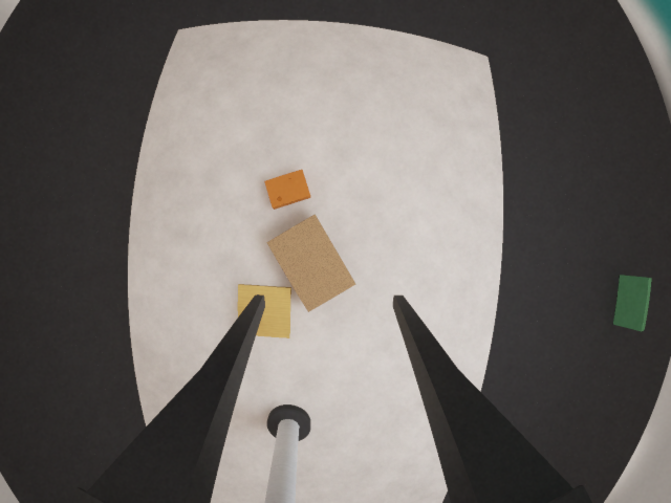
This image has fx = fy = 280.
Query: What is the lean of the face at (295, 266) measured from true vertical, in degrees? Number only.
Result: 90
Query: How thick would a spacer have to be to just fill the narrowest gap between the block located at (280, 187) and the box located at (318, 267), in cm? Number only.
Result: 3.5
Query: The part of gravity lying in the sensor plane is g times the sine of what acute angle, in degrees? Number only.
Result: 4
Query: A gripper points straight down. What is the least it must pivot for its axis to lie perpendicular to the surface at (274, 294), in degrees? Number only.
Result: 0
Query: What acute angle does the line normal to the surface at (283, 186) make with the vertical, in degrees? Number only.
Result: 1
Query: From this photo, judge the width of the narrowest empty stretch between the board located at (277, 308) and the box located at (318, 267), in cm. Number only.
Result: 0.9
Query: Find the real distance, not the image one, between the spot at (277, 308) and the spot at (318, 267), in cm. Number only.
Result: 11.2
